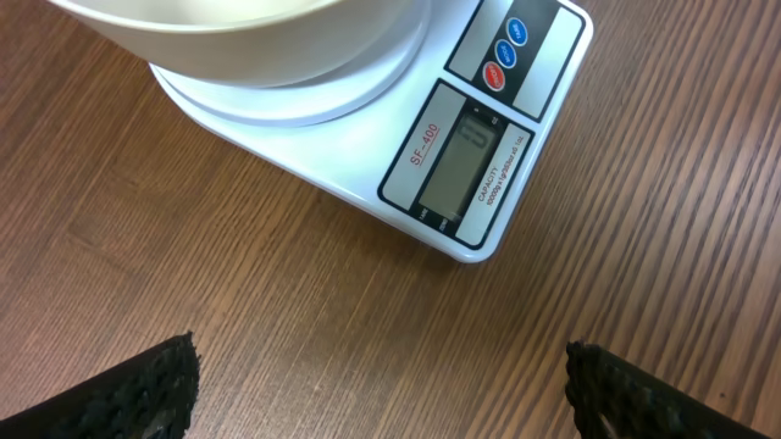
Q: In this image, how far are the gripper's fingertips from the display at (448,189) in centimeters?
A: 10.7 centimeters.
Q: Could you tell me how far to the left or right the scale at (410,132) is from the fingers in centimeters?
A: Right: 1.0 centimeters.
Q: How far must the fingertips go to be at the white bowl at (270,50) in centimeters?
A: 9.5 centimeters.
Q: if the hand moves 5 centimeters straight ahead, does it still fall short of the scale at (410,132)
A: Yes.
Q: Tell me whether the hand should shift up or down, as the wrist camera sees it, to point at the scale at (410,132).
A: Up.
